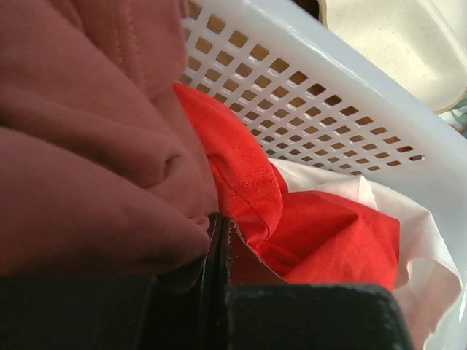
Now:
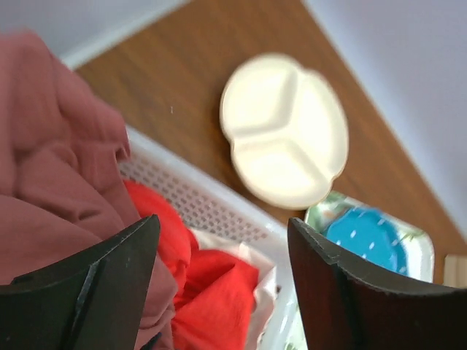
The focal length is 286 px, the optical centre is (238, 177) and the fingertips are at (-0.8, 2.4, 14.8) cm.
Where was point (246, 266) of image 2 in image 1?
[376, 217]
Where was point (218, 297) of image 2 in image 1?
[329, 277]
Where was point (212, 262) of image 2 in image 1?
[312, 214]
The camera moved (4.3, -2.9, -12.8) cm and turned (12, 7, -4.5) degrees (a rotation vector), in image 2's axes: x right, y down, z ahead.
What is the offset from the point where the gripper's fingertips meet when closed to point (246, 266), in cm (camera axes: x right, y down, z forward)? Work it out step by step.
Match in image 1: (376, 217)
Lens distortion: small
Corrected for the turn = (376, 217) rotated by (-12, -7, 4.5) degrees = (335, 287)
Shift in x = 335 - 246 = 89 px
Pixels from centre = 335 - 238 = 97 px
Depth = (focal length * move right - pixels from centre * move ahead) / shift = (286 * 4.3 - 97 * (-12.8)) / 89 = (1229.8 - (-1241.6)) / 89 = 2471.4 / 89 = 27.8 cm
Right of the camera = (x - centre x) * depth / focal length = (246 - 238) * 27.8 / 286 = 0.8 cm
Down from the camera = (y - centre y) * depth / focal length = (266 - 177) * 27.8 / 286 = 8.7 cm
From the fingertips = (right, down, depth) - fingertips = (0.8, 8.7, 27.8) - (-0.8, 2.4, 14.8) = (1.6, 6.3, 13.0) cm
Is that point where the fingertips would close? no
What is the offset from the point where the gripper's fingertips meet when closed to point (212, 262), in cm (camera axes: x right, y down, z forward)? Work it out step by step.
Match in image 1: (312, 214)
Lens distortion: small
Corrected for the turn = (312, 214) rotated by (-12, -7, 4.5) degrees = (273, 281)
Shift in x = 273 - 212 = 61 px
Pixels from centre = 273 - 238 = 35 px
Depth = (focal length * move right - pixels from centre * move ahead) / shift = (286 * 4.3 - 35 * (-12.8)) / 61 = (1229.8 - (-448)) / 61 = 1677.8 / 61 = 27.5 cm
Right of the camera = (x - centre x) * depth / focal length = (212 - 238) * 27.5 / 286 = -2.5 cm
Down from the camera = (y - centre y) * depth / focal length = (262 - 177) * 27.5 / 286 = 8.2 cm
From the fingertips = (right, down, depth) - fingertips = (-2.5, 8.2, 27.5) - (-0.8, 2.4, 14.8) = (-1.7, 5.8, 12.7) cm
Is that point where the fingertips would close? no
